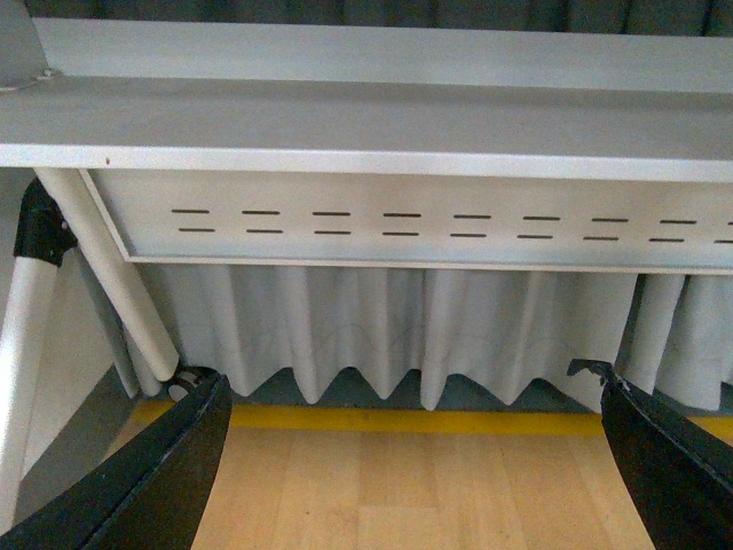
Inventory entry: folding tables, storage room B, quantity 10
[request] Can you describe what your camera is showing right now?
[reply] I see a white table with a slotted panel beneath its top, standing on a wooden floor in front of pale curtains, with two dark gripper fingers at the bottom corners.
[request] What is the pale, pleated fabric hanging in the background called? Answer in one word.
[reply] Curtain
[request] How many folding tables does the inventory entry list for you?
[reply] The entry lists 10 folding tables.
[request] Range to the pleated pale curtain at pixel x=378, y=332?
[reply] approximately 0.764 m
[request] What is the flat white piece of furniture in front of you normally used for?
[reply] A table is normally used to put things on and work at.
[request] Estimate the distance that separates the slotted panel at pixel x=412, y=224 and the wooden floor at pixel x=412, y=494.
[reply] approximately 0.424 m
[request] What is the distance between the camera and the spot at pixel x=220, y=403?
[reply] approximately 0.093 m
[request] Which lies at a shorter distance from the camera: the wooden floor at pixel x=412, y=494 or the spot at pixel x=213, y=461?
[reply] the spot at pixel x=213, y=461
